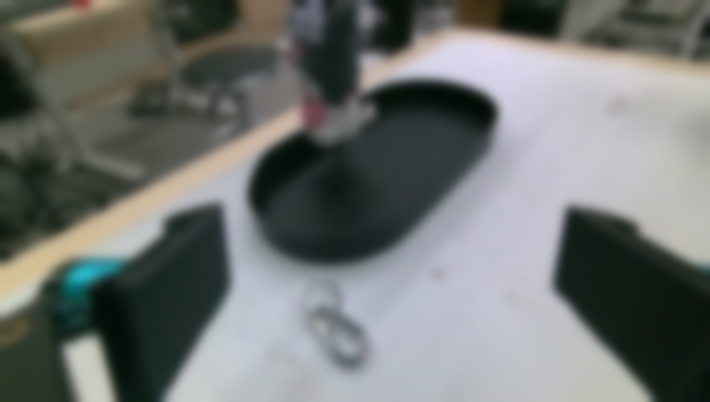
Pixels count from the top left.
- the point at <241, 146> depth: 44.8 centimetres.
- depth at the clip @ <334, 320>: 24.0 centimetres.
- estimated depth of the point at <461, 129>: 40.9 centimetres.
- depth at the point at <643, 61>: 55.1 centimetres.
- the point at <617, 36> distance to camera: 215.9 centimetres.
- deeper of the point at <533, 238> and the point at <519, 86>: The point at <519, 86>.
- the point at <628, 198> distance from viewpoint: 30.9 centimetres.
